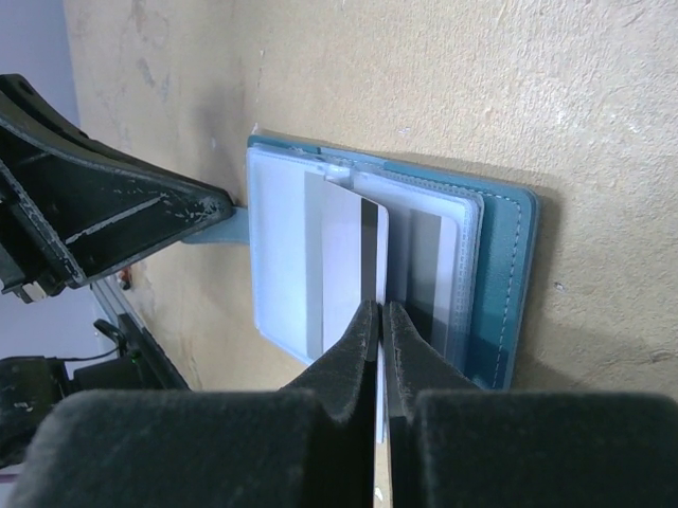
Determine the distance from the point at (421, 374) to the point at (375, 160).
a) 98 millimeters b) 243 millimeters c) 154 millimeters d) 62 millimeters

a) 98 millimeters

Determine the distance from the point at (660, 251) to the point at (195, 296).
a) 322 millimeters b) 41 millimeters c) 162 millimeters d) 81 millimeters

a) 322 millimeters

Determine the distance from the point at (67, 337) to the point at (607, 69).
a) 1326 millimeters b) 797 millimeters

b) 797 millimeters

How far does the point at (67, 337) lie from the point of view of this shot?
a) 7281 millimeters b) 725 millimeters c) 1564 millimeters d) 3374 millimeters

b) 725 millimeters

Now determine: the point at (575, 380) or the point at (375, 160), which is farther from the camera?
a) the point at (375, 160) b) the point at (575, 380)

a) the point at (375, 160)

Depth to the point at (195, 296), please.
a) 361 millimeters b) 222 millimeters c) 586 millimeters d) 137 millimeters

a) 361 millimeters

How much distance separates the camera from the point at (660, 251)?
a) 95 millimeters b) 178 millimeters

a) 95 millimeters

